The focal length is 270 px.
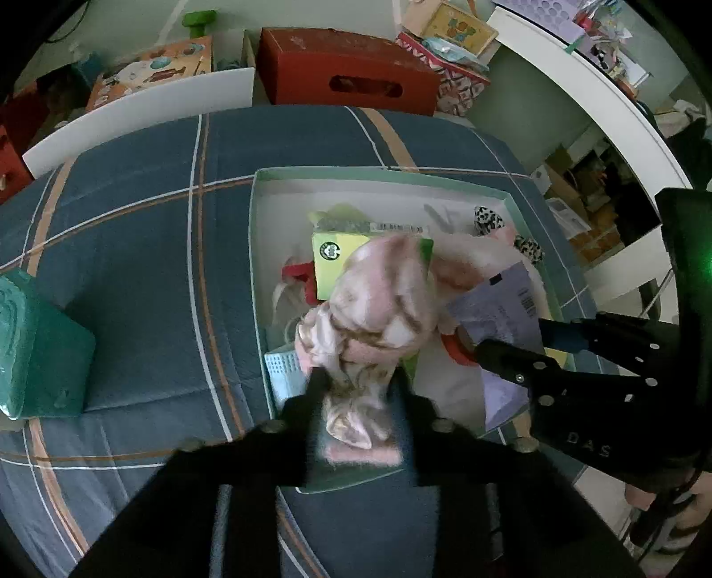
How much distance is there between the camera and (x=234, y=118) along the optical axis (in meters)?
0.25

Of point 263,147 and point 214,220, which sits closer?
point 214,220

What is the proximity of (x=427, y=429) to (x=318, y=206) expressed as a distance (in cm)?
19.8

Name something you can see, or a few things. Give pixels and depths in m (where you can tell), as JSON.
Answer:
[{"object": "crumpled pink-and-white cloth", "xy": [382, 302], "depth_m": 0.127}, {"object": "green-rimmed white tray", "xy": [256, 250], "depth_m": 0.184}, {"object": "red box", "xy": [341, 71], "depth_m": 0.330}, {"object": "teal pack", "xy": [41, 351]}]

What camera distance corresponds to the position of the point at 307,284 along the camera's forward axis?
18.0cm

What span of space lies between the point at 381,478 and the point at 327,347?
0.11 meters

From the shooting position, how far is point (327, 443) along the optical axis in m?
0.13

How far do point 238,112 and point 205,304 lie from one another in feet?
0.84

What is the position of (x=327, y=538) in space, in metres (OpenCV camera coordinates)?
(-0.019, 0.162, 0.139)

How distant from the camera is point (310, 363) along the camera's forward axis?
5.51 inches

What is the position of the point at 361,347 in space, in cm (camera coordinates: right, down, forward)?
(0.3, 2.0, 13.0)

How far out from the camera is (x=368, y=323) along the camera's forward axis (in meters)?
0.13

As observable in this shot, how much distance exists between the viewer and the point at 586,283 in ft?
1.07

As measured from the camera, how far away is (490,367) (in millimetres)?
141

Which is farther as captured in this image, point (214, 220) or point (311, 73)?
point (311, 73)

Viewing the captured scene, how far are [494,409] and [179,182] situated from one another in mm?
321

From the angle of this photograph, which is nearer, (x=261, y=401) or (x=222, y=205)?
(x=261, y=401)

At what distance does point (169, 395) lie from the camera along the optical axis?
14.6 centimetres
